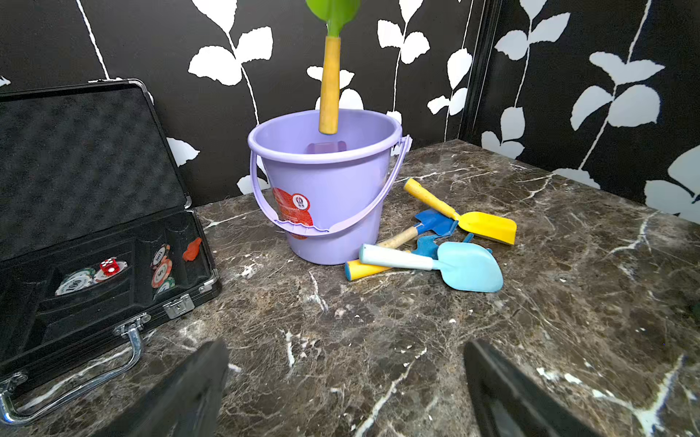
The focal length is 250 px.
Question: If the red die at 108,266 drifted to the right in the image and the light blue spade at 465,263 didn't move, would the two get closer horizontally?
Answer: yes

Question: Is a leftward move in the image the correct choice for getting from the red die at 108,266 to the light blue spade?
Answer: no

